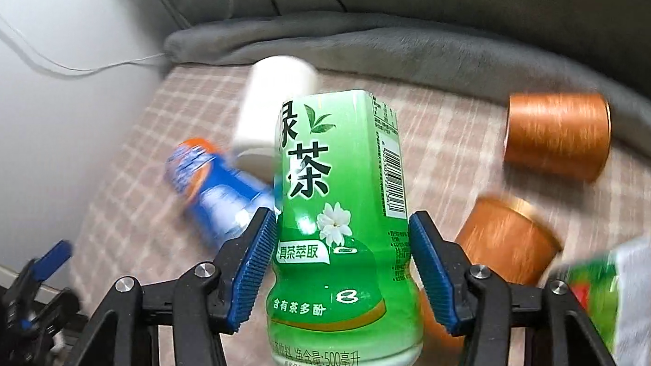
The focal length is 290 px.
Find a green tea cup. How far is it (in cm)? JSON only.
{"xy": [345, 229], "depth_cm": 9.6}
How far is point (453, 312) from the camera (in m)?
0.061
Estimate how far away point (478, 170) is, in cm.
22.0
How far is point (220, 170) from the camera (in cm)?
21.8
